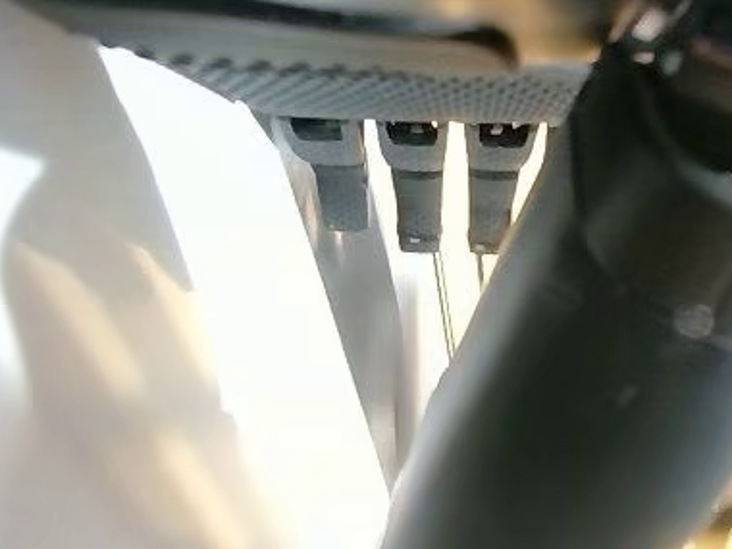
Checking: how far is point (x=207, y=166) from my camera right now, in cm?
14.1 centimeters.
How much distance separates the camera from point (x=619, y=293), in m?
0.049 meters.
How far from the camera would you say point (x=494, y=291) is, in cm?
6.2 centimeters.
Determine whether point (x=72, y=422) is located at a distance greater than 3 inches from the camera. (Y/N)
Y.
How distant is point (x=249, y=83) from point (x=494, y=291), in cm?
4.3 centimeters.
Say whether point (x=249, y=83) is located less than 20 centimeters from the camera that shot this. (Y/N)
Y.
